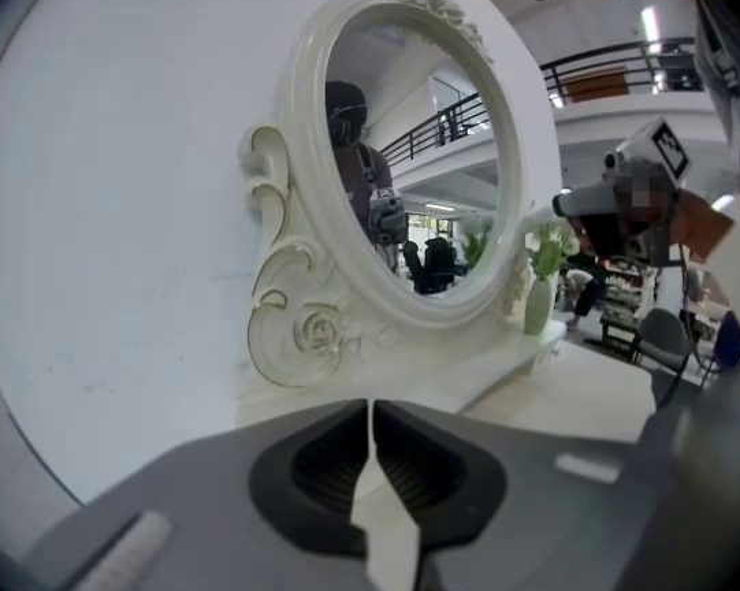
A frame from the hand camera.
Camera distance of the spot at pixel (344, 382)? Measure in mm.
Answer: 282mm.
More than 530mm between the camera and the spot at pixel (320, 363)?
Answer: No.
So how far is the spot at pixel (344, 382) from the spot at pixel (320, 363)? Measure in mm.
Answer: 53mm.
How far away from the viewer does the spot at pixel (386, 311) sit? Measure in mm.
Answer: 290mm.
